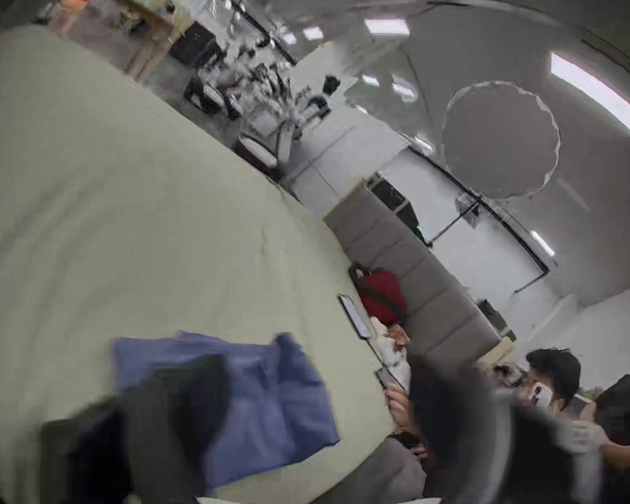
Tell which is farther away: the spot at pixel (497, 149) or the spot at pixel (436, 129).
The spot at pixel (436, 129)
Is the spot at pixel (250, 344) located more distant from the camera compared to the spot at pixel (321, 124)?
No
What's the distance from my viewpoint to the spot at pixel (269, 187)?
990 mm
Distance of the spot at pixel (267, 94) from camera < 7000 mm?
Yes
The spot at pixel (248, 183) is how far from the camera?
805 mm
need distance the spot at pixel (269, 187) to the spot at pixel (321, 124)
3422 mm
